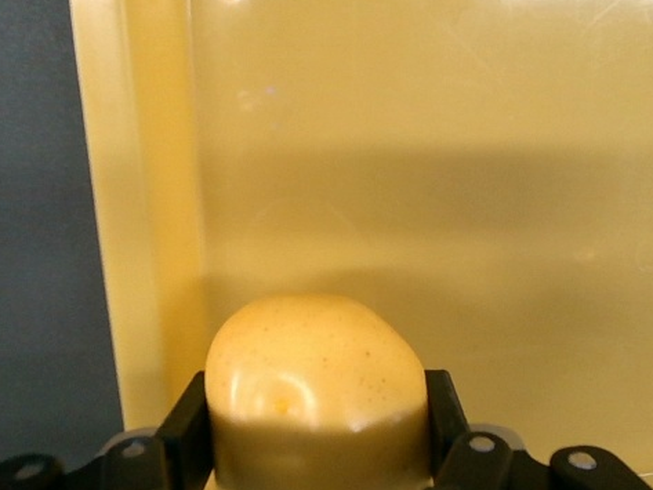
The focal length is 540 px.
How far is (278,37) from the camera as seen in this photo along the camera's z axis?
0.169m

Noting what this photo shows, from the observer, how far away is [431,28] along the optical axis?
172mm

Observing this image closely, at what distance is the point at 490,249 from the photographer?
0.649ft

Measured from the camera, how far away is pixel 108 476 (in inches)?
4.31

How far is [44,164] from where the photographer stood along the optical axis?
178mm

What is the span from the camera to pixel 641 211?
0.199 m

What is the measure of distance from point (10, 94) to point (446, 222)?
0.150 metres

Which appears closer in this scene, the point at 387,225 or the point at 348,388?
the point at 348,388

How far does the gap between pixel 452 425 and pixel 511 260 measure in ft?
0.303

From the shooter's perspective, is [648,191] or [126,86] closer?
[126,86]

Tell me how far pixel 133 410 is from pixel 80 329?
40 millimetres

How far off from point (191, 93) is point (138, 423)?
10.7 centimetres

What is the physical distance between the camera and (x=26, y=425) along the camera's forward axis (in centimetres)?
20.8

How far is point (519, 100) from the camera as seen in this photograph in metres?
0.182

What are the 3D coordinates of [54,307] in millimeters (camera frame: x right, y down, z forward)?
(-95, 21, 194)

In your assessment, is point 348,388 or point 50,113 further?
point 50,113

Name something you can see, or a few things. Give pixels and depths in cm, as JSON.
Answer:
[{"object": "small lumpy yellow-tan potato", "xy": [315, 384], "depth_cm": 12.5}]

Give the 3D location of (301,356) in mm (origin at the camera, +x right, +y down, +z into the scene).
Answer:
(-6, 26, 129)
